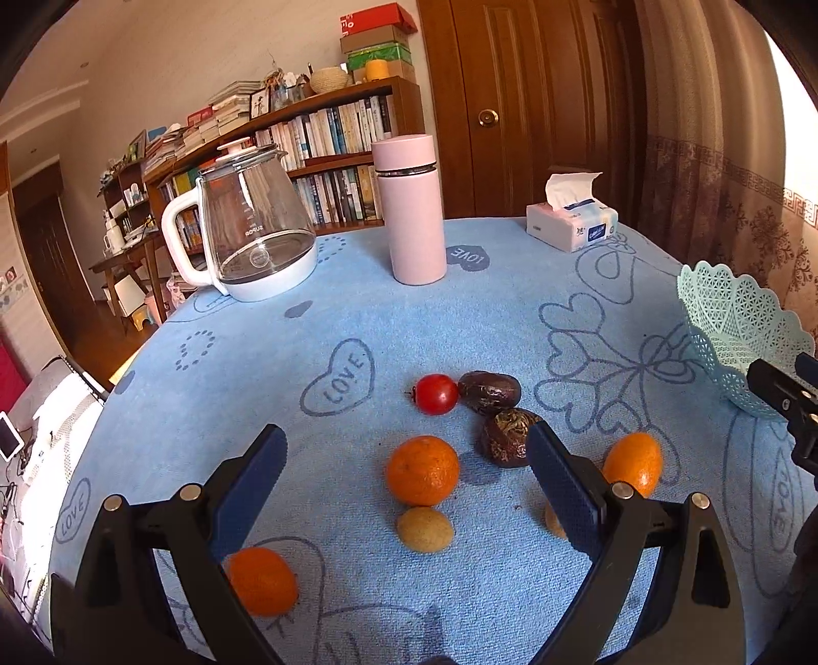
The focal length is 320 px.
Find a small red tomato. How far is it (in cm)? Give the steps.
Pixel: (435, 391)
Opposite edges: (412, 394), (458, 394)
Span in the image = 458 - 412 = 46 px
True span ~ 3.1 cm
Depth = focal length * true span / span in the image = 320 * 3.1 / 46 = 21.6 cm
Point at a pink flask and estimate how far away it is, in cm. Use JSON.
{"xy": [404, 160], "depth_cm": 26.8}
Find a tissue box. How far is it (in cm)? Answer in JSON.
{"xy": [572, 227], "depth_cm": 35.6}
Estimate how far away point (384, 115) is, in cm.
88.7
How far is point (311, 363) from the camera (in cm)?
26.5
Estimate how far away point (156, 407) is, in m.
0.23
